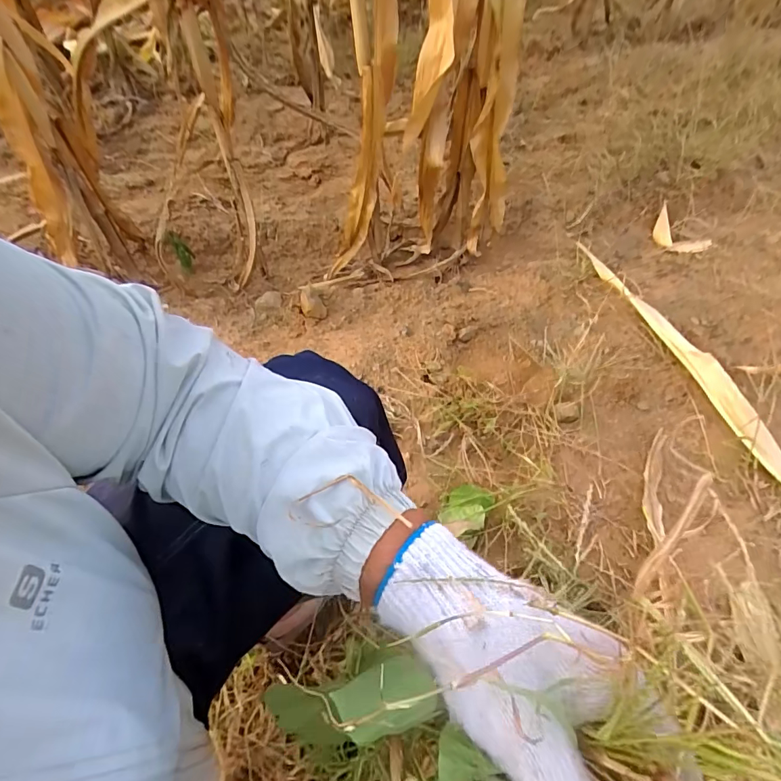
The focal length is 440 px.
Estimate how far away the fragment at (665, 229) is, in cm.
118.0
